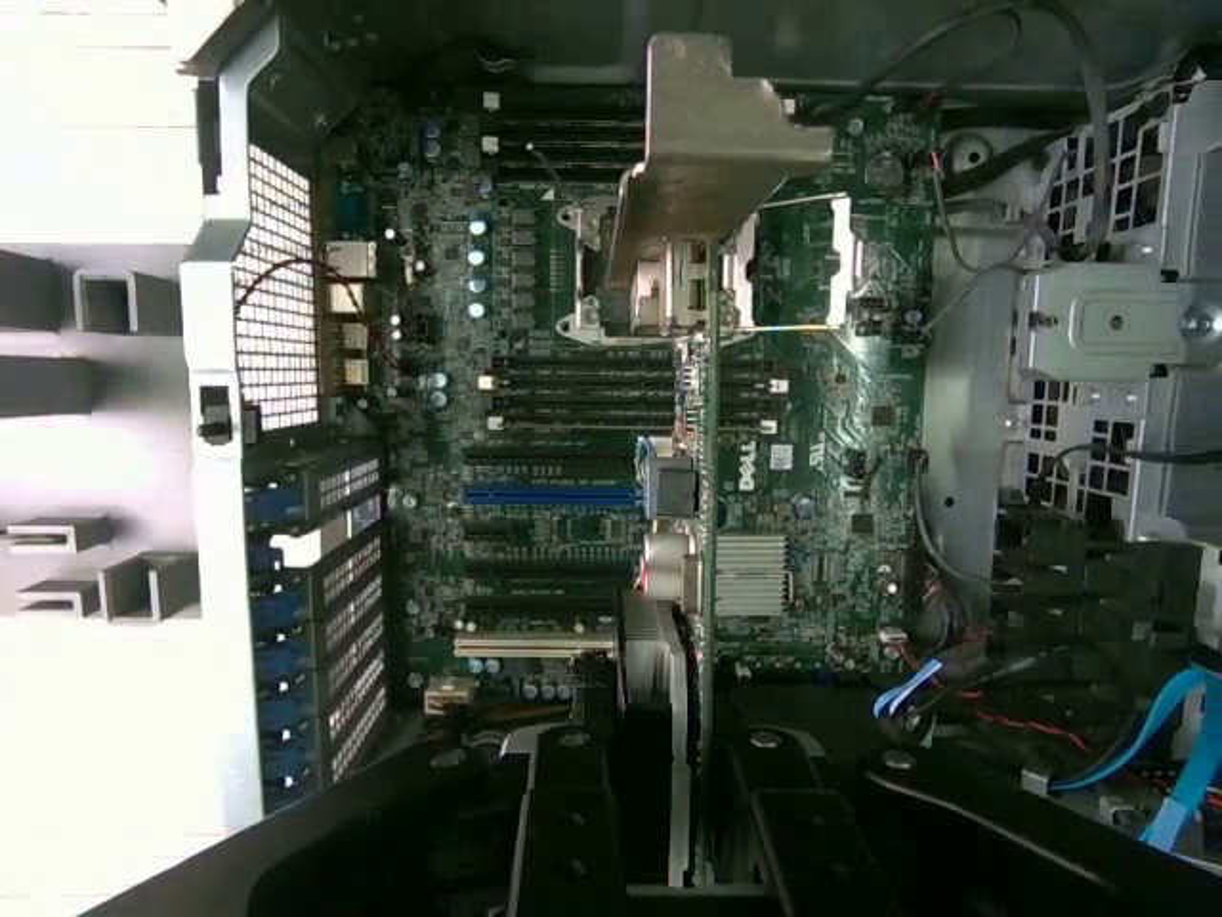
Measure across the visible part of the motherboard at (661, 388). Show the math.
True size ≈ 29.7 cm
Edge pixels: (353, 405), (921, 374)
Size in the image = √((921 − 353)² + (405 − 374)²) = 569 px
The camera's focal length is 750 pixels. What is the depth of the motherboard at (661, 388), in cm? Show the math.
Depth = focal length × true size / size in the image = 750 × 29.7 / 569 = 39.1 cm
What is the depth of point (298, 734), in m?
0.304
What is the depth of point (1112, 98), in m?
0.372
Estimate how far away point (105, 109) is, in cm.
39.3
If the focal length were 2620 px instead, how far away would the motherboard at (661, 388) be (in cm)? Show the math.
Depth = focal length × true size / size in the image = 2620 × 29.7 / 569 = 136.8 cm
